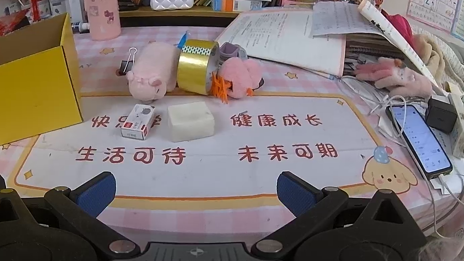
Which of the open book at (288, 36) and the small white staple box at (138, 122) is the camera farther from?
the open book

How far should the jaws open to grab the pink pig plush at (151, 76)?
approximately 2.6 in

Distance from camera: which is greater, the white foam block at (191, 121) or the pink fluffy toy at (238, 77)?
the pink fluffy toy

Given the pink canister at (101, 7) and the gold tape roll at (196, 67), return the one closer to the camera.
the gold tape roll

